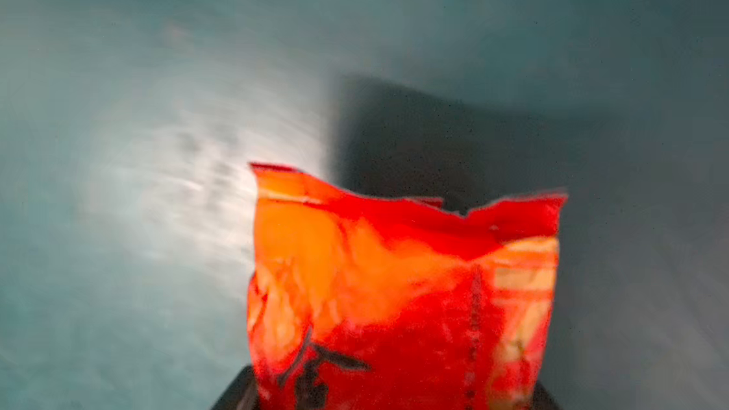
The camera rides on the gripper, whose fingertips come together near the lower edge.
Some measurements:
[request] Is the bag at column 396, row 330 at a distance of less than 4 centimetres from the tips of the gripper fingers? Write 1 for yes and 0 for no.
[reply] 1
